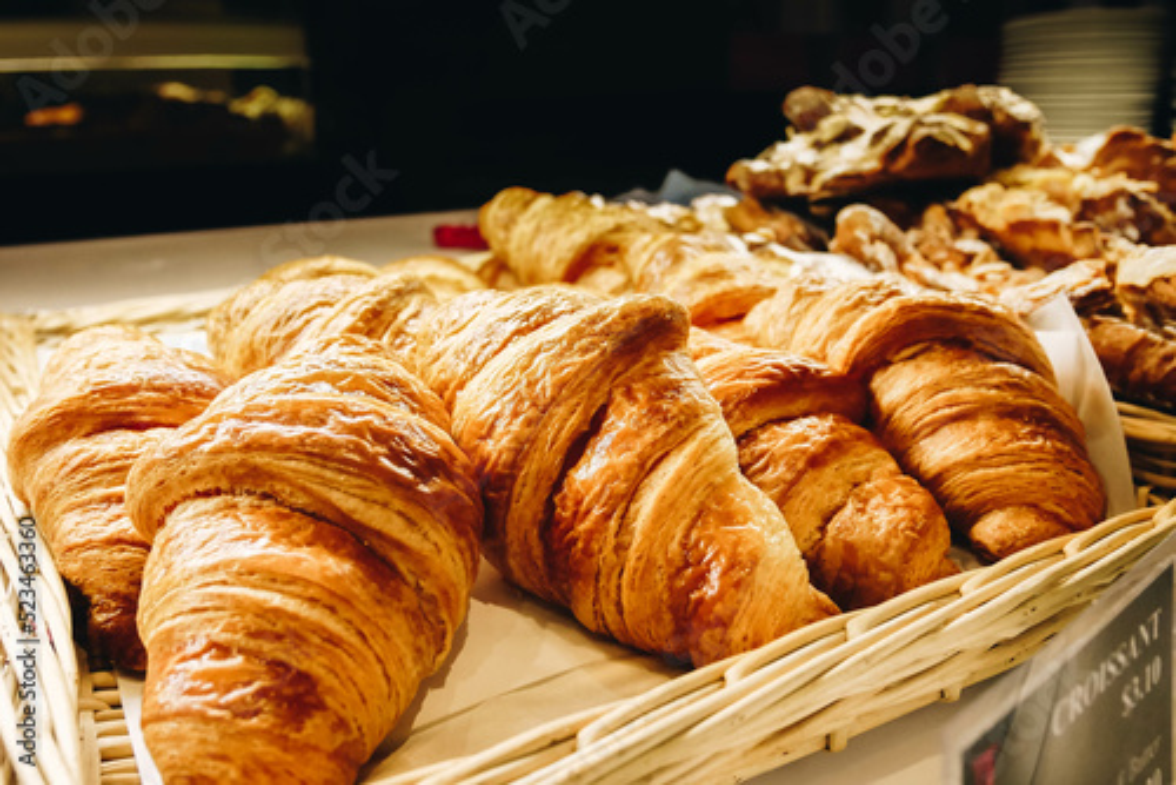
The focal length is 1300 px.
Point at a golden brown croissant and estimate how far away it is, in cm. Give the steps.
Location: (612, 471)
Opposite edges: (466, 297), (758, 645)
Size in pixels = √((758 − 466)² + (645 − 297)²) = 454 px
Actual size ≈ 12.5 cm
Depth = focal length × actual size / size in pixels = 1300 × 12.5 / 454 = 35.8 cm
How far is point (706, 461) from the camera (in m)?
0.352
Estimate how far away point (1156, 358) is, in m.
0.441
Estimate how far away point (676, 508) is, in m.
0.349
